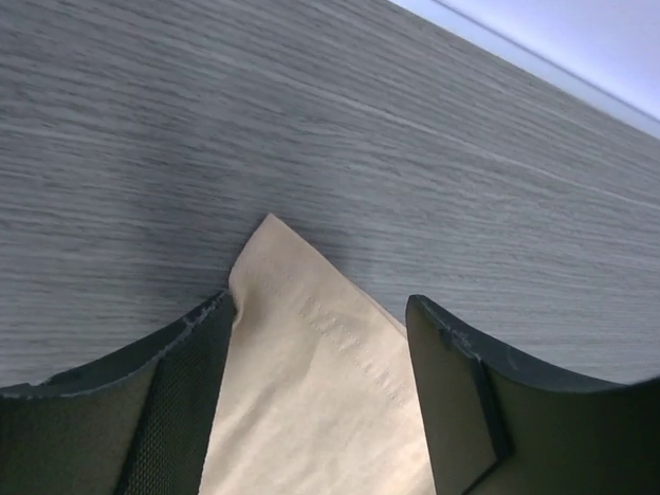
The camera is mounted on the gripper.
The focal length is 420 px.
<question>Distance from camera to the point at x=460, y=110 minus distance to the point at x=264, y=277: what is it?</question>
<answer>1.1in</answer>
<question>Depth estimate for the point at x=221, y=365, please.</question>
<answer>5.3in</answer>
<question>What distance separates the point at x=349, y=326 from the camera?</question>
<answer>6.9in</answer>
<question>What is the distance between the camera and the point at x=568, y=235?</question>
<answer>9.1in</answer>
<question>Compare the depth of the point at x=39, y=85 and the point at x=336, y=371. Which is farther?</question>
<answer>the point at x=336, y=371</answer>
<question>Distance from the point at x=568, y=235 to the point at x=221, y=365?</question>
<answer>7.9in</answer>
